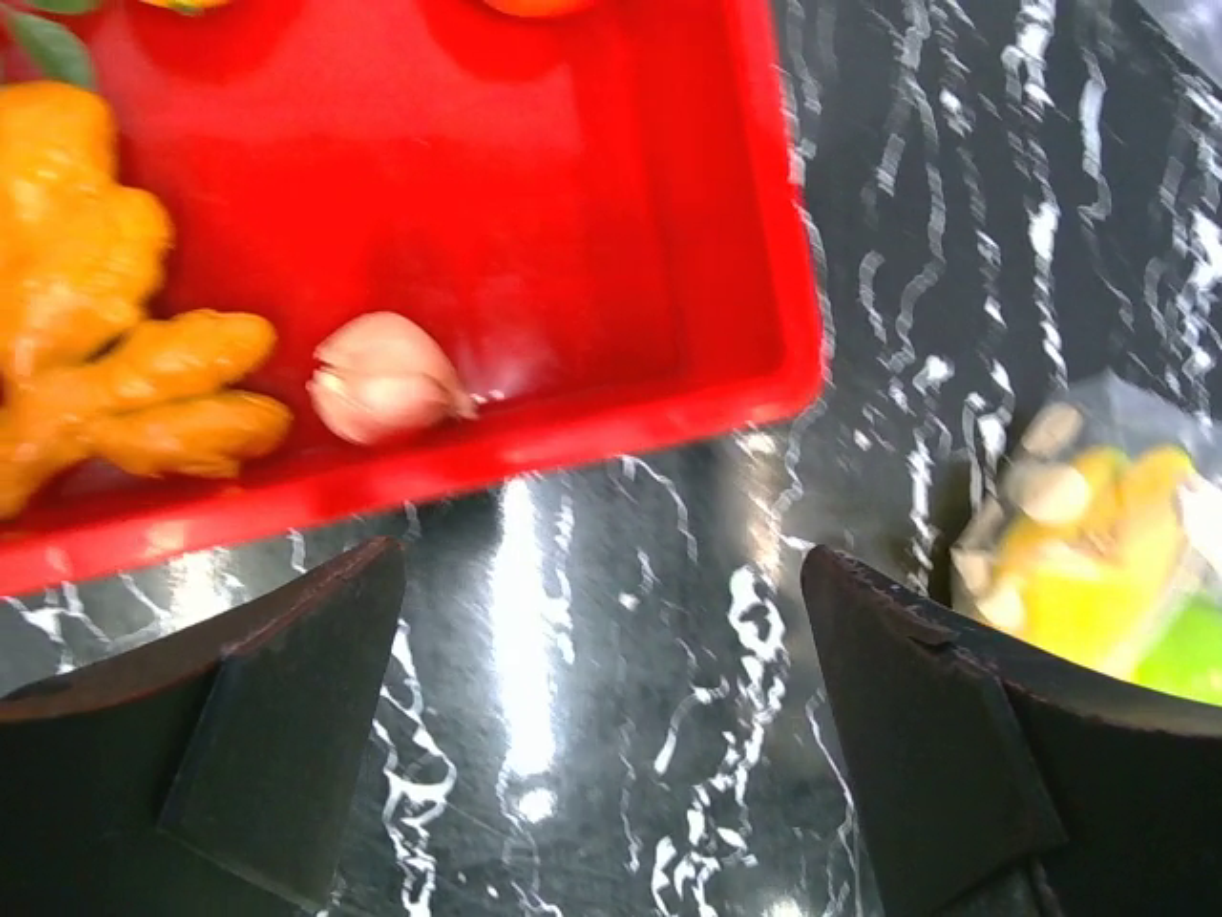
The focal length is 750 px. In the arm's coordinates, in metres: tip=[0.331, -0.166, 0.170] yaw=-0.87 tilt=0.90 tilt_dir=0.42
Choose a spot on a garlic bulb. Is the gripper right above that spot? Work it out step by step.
Garlic bulb: pixel (384, 379)
Spot straight below the gripper: (478, 507)
Gap right in the image ~ -0.039 m
Gap up in the image ~ 0.046 m
Image right, in the arm's axes = (cos(yaw), sin(yaw)) = (cos(-0.87), sin(-0.87)) = (0.645, -0.764)
Image up, in the arm's axes = (-sin(yaw), cos(yaw)) = (0.764, 0.645)
Move = gap right * image right + gap up * image up = -0.039 * (0.645, -0.764) + 0.046 * (0.764, 0.645) = (0.010, 0.059) m
New position = tip + move = (0.331, -0.166) + (0.010, 0.059) = (0.341, -0.107) m
Distance to move = sqrt(0.010**2 + 0.059**2) = 0.060 m
Lined up (within 0.02 m)? 0.060 >= 0.02, so no
